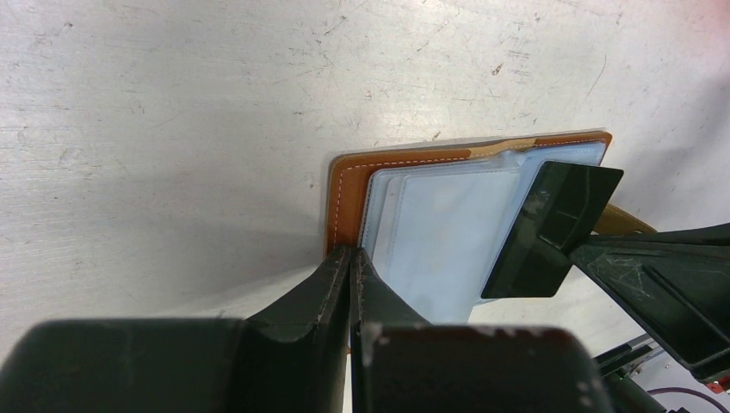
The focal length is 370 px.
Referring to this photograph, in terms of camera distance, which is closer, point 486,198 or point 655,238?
point 486,198

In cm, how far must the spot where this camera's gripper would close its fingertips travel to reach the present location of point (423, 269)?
4.0

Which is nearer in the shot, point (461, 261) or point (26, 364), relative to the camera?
point (26, 364)

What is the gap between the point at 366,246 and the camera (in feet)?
0.488

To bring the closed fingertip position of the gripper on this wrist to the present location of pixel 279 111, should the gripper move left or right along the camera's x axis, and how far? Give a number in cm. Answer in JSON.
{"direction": "left", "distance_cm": 2.0}

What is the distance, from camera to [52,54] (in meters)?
0.082

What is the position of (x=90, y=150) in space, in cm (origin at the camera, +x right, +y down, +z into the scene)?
(-7.0, -1.6, 9.4)

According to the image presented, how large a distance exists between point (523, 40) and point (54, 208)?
0.162 m

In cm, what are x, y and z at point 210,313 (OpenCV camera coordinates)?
(-5.7, 3.8, 13.9)

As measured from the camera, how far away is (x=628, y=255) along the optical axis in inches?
7.70

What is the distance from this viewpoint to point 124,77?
0.090 meters

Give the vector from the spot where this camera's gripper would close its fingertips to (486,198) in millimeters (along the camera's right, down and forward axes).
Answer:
(60, -23, 15)

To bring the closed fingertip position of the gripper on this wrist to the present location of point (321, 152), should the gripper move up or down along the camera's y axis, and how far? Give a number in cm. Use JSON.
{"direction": "up", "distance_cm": 3.7}

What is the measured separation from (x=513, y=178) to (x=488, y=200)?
0.015 metres

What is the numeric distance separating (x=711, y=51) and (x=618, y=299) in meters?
0.147

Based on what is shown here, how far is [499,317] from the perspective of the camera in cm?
25.1

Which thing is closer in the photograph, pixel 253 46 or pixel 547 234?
pixel 253 46

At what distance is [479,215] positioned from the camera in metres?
0.168

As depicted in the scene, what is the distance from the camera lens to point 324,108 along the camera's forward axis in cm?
11.8

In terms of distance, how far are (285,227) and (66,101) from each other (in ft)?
0.232

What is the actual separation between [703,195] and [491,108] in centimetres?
29.3

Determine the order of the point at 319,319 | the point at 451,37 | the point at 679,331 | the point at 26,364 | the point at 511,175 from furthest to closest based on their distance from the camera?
the point at 679,331 → the point at 511,175 → the point at 451,37 → the point at 319,319 → the point at 26,364

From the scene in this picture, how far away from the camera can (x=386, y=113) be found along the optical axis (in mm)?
129

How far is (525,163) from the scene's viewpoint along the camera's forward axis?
16.9cm

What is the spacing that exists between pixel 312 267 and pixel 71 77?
97mm

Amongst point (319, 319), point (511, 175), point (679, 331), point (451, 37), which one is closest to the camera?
point (319, 319)

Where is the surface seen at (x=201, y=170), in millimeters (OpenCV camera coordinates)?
(-48, -12, 110)
